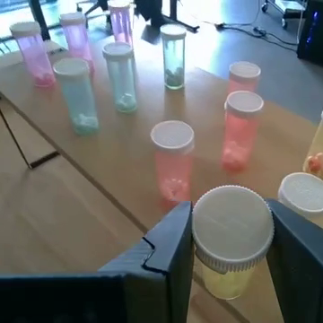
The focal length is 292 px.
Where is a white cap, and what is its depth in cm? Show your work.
Pixel: (233, 227)
Edge pixels: (227, 186), (238, 270)
Size in pixels = √((238 - 227)² + (270 - 186)²) = 85 px
Actual size ≈ 2.7 cm
Depth = focal length · actual size / size in pixels = 292 · 2.7 / 85 = 9.3 cm
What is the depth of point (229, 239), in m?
0.09
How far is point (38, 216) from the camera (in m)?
0.37
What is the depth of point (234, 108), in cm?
20.2
